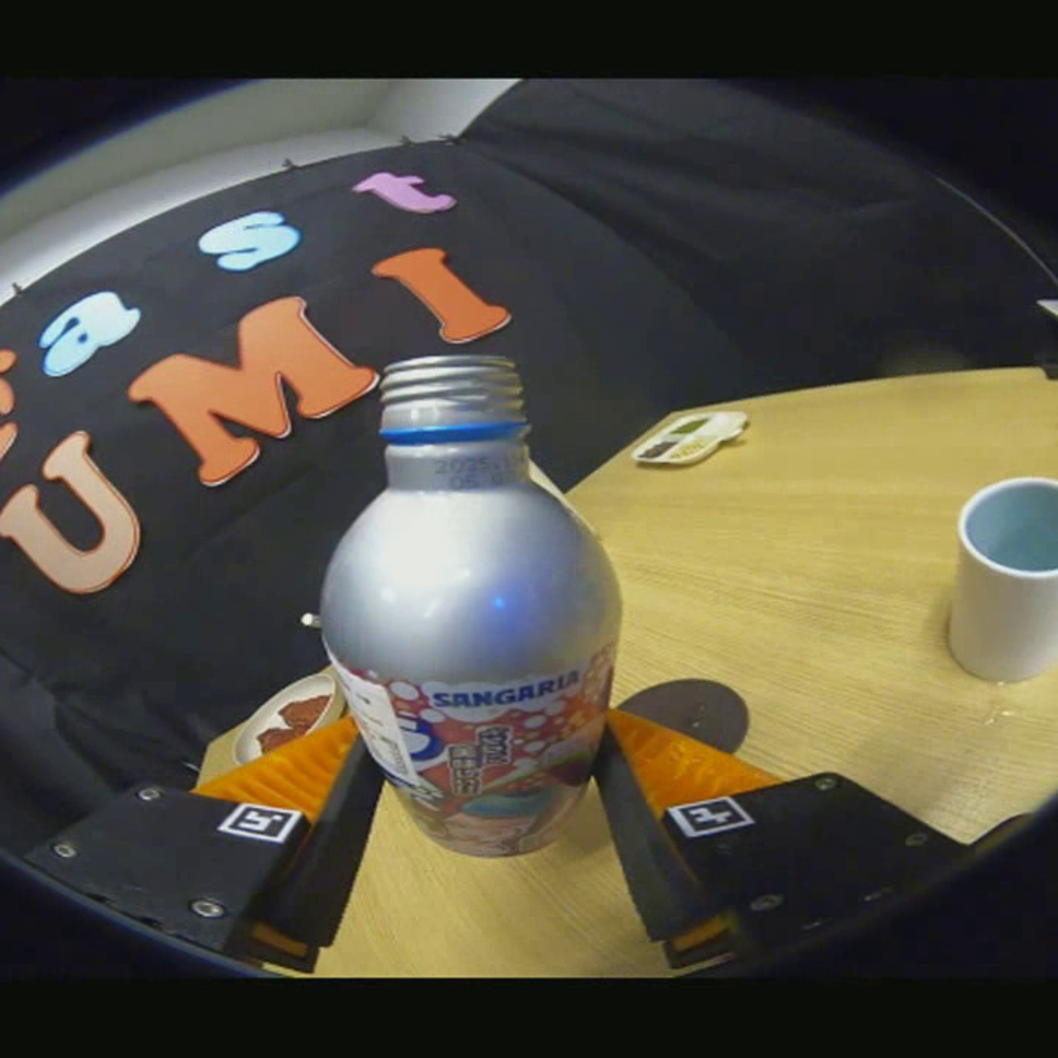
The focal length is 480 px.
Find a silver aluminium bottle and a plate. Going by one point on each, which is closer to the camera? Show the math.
Silver aluminium bottle: at (468, 592), depth ≈ 8.2 cm
Plate: at (318, 685), depth ≈ 50.5 cm
Comparison: 8.2 < 50.5
Closer: silver aluminium bottle
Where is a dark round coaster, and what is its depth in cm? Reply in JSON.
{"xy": [697, 707], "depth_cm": 20.7}
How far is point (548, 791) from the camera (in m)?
0.104
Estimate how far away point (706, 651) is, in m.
0.235
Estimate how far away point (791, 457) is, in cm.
32.6
